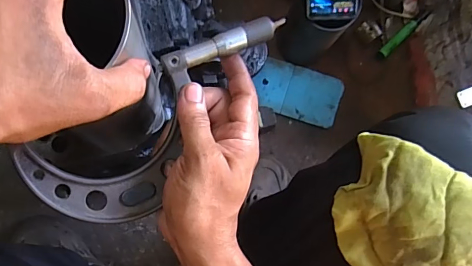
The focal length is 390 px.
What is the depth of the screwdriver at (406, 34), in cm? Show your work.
Opposite edges: (378, 57), (426, 12)
Physical size parallel to the image plane ≈ 12.5 cm
Apparent size = √((426 - 378)² + (57 - 12)²) = 66 px
Depth = focal length · physical size / apparent size = 390 · 12.5 / 66 = 73.9 cm
